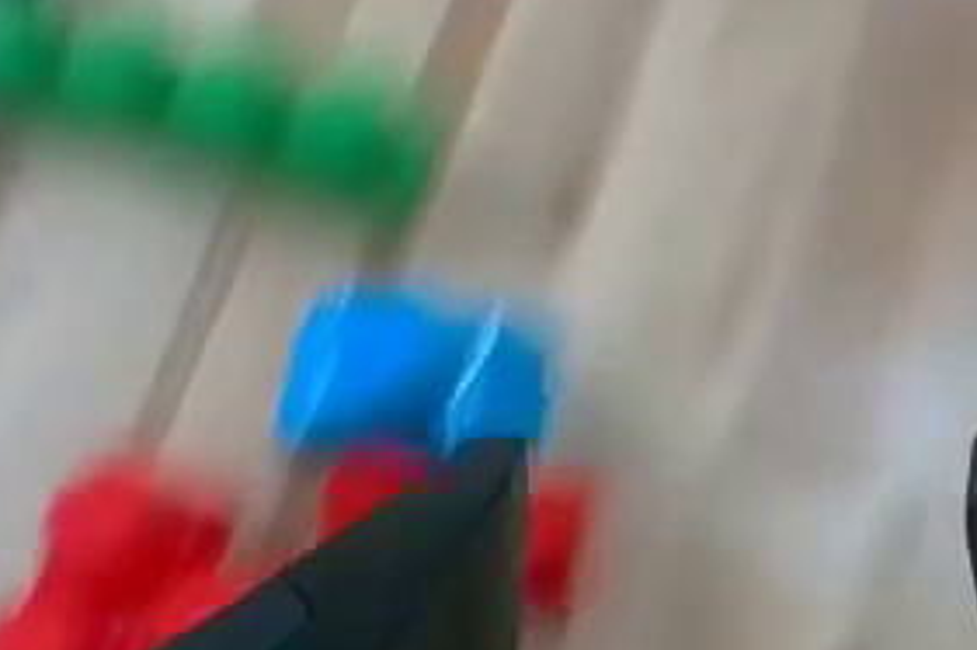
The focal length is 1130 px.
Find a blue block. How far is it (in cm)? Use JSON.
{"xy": [405, 370], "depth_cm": 24.4}
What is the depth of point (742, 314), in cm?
29.8
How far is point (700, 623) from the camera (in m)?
0.27
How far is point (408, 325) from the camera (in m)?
0.24
